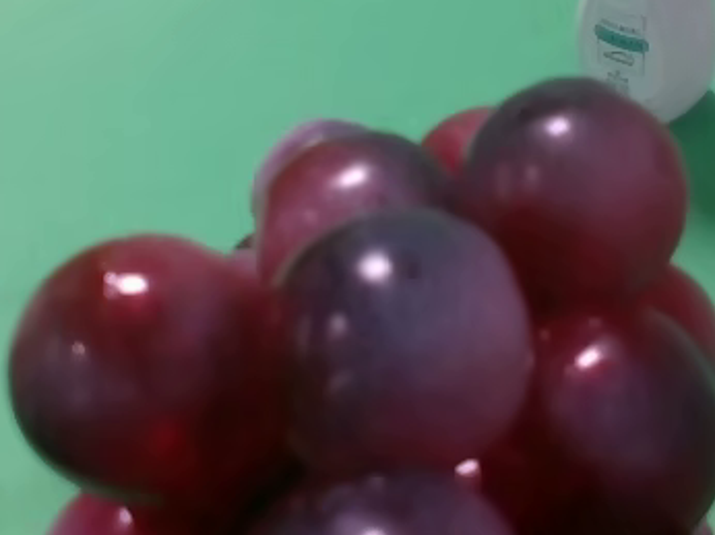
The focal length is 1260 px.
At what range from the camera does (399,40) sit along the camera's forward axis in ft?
1.565

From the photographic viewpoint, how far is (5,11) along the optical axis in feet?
1.691

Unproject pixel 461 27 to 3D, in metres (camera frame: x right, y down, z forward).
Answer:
(0.040, -0.092, 0.477)

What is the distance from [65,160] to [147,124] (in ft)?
0.105

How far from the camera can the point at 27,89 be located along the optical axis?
0.484 m

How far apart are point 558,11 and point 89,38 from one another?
185mm

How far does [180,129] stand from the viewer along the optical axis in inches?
18.12

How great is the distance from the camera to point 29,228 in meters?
0.438

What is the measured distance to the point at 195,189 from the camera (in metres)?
0.440

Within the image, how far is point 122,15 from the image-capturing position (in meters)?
0.505

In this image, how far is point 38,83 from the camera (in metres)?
0.485

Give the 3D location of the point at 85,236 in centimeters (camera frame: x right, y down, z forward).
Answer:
(-9.2, -1.1, 43.2)

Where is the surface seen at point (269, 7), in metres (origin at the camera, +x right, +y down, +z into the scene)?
(-0.035, -0.104, 0.498)

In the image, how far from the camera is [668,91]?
15.79 inches
